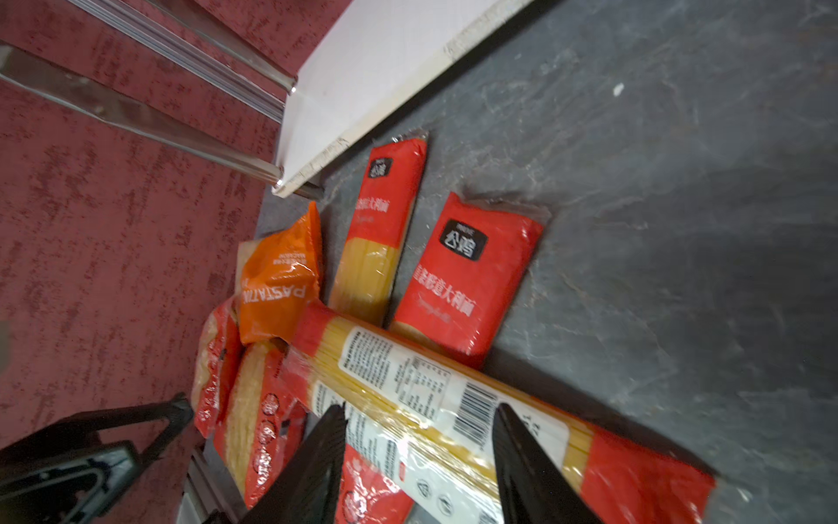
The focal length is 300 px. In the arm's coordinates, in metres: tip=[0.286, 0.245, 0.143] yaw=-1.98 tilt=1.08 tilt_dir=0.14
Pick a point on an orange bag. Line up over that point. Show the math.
Orange bag: at (283, 268)
Going straight down, the gripper lands at: (541, 405)
Gap right in the image ≈ -0.295 m
Gap up in the image ≈ 0.140 m
Image right, in the arm's axes = (cos(yaw), sin(yaw)) = (cos(-1.98), sin(-1.98)) = (-0.398, -0.917)
Image up, in the arm's axes = (-sin(yaw), cos(yaw)) = (0.917, -0.398)
Move = gap right × image right + gap up × image up = -0.295 × (-0.398, -0.917) + 0.140 × (0.917, -0.398) = (0.246, 0.215) m
Target = tip + move = (0.286, 0.245) + (0.246, 0.215) = (0.532, 0.460) m
Distance to move = √(0.246² + 0.215²) = 0.327 m
Lined up already (within 0.02 m)? 0.327 ≥ 0.02, so no
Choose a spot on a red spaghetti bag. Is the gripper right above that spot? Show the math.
Red spaghetti bag: at (481, 244)
Going straight down, the gripper lands at: (541, 405)
Gap right in the image ≈ -0.023 m
Gap up in the image ≈ 0.097 m
Image right, in the arm's axes = (cos(yaw), sin(yaw)) = (cos(-1.98), sin(-1.98)) = (-0.398, -0.917)
Image up, in the arm's axes = (-sin(yaw), cos(yaw)) = (0.917, -0.398)
Move = gap right × image right + gap up × image up = -0.023 × (-0.398, -0.917) + 0.097 × (0.917, -0.398) = (0.098, -0.018) m
Target = tip + move = (0.286, 0.245) + (0.098, -0.018) = (0.384, 0.227) m
Distance to move = √(0.098² + (-0.018)²) = 0.100 m
Lined up (within 0.02 m)? 0.100 ≥ 0.02, so no
